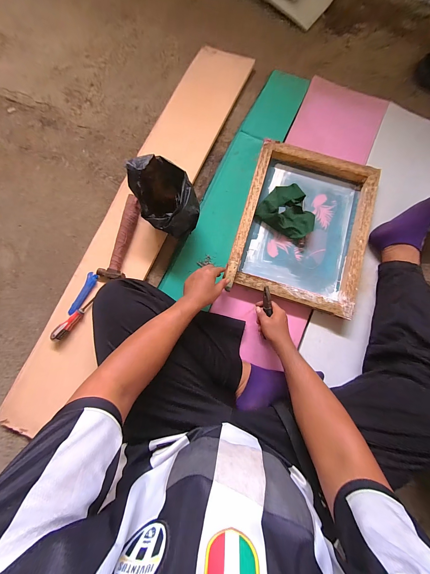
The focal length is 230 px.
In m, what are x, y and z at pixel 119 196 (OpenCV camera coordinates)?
(-0.291, -0.275, 0.704)

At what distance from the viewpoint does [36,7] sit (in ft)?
2.488

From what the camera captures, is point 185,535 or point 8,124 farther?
point 8,124

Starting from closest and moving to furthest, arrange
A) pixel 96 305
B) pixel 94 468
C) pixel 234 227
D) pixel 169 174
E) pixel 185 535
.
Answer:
pixel 185 535 → pixel 94 468 → pixel 96 305 → pixel 169 174 → pixel 234 227

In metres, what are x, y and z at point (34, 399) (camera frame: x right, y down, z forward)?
(-0.501, 0.312, 0.639)

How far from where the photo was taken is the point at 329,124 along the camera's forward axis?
779mm

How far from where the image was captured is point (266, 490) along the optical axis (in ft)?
0.985

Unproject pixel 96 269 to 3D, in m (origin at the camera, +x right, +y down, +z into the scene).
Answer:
(-0.350, -0.051, 0.679)

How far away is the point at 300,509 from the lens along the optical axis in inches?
11.72

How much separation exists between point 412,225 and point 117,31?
3.729 feet

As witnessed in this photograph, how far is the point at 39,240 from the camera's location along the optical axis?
0.717 meters

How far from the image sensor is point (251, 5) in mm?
812

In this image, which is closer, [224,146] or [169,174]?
[169,174]

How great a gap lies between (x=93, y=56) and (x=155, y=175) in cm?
53.6

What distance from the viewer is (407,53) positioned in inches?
30.02

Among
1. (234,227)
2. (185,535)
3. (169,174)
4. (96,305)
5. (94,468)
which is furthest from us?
(234,227)

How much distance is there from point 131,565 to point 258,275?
23.31 inches

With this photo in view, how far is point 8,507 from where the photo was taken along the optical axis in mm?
200

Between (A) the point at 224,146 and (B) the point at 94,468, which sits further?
(A) the point at 224,146

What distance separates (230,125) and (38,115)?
2.077 ft

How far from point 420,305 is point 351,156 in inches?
21.07

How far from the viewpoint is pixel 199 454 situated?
330 millimetres

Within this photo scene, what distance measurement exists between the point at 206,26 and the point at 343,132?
23.82 inches
